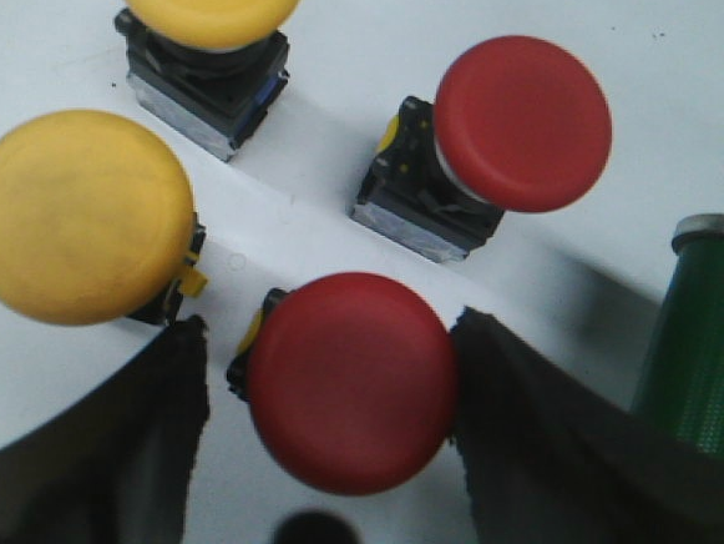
Jaw opening for the red button at <520, 110>?
It's about 3.7cm across.
depth from camera for the red button at <520, 110>
Depth: 12.6cm.
